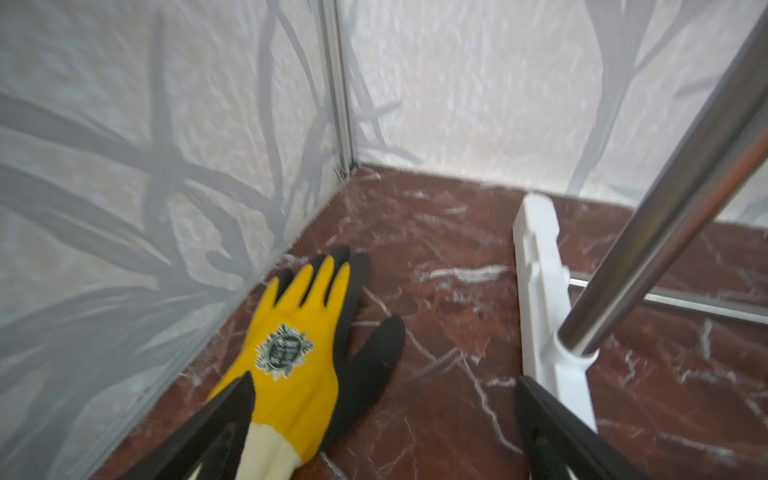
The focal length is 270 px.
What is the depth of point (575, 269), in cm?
29.6
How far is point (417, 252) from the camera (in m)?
0.322
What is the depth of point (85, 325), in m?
0.217
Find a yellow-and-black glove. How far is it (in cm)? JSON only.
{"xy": [316, 387], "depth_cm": 18.9}
